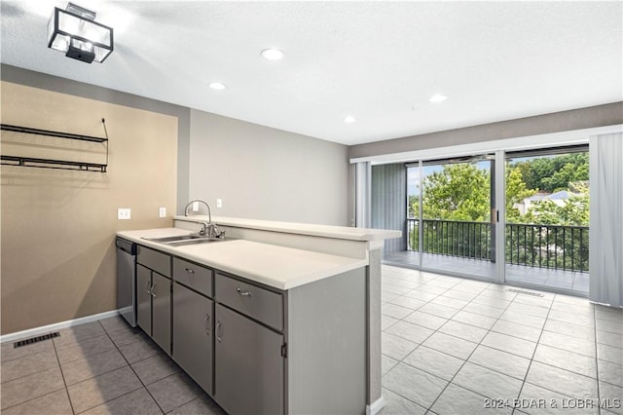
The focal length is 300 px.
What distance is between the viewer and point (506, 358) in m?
2.42

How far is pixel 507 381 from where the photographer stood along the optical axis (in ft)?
6.93

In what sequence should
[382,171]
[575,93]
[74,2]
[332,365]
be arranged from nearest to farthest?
[332,365]
[74,2]
[575,93]
[382,171]

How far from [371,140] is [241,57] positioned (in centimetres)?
390

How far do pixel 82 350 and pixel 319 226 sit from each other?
229 centimetres

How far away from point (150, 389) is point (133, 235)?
1.58m

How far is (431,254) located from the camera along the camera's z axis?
5.76 m

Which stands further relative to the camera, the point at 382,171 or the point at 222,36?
the point at 382,171

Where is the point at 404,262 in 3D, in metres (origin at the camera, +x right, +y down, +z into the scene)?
(1.84, 1.09, 5.95)

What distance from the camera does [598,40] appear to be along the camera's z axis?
7.54 feet

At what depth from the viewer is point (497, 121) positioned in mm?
4531

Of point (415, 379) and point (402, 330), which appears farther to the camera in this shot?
point (402, 330)

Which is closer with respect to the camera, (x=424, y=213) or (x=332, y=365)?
(x=332, y=365)

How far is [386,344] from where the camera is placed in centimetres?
269

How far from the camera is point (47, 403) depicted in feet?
6.18

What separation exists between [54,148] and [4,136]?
34 centimetres

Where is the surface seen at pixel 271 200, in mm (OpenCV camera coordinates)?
(-668, -121, 4969)

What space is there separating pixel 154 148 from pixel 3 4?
5.94 ft

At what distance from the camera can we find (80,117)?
307 centimetres

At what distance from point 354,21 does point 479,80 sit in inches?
66.5

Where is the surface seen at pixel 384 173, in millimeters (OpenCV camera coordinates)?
(1662, -770, 6887)

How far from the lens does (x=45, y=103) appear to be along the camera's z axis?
2.88 metres

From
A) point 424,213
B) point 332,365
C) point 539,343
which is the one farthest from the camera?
point 424,213
